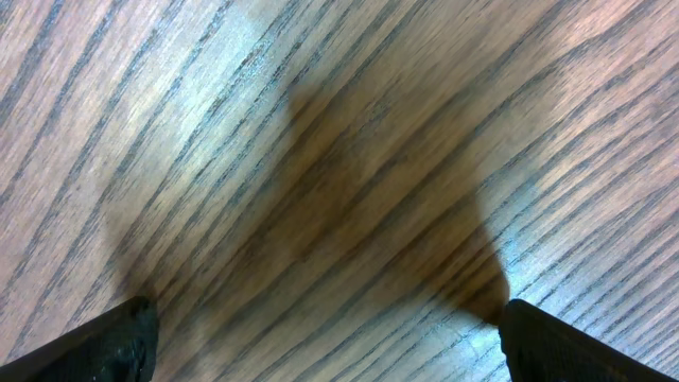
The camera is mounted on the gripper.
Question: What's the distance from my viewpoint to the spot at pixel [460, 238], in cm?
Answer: About 9 centimeters.

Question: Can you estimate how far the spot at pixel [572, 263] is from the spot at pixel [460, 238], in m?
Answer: The distance is about 0.03 meters.

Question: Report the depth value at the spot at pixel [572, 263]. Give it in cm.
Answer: The spot at pixel [572, 263] sits about 9 centimeters away.

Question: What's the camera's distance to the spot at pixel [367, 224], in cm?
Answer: Roughly 9 centimeters.

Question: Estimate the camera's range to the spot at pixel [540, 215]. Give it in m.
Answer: The spot at pixel [540, 215] sits about 0.09 meters away.

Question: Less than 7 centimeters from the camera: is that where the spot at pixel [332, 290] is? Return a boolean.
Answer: False

